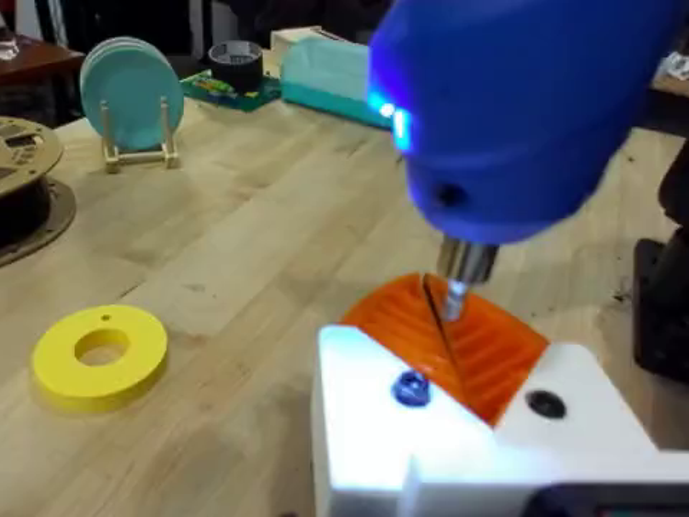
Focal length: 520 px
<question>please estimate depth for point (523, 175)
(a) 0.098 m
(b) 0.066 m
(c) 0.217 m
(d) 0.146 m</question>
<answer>(a) 0.098 m</answer>
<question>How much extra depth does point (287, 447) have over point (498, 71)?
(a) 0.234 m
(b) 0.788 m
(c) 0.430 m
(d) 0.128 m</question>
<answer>(a) 0.234 m</answer>
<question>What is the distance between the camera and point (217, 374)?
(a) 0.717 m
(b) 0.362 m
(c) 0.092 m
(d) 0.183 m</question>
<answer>(b) 0.362 m</answer>
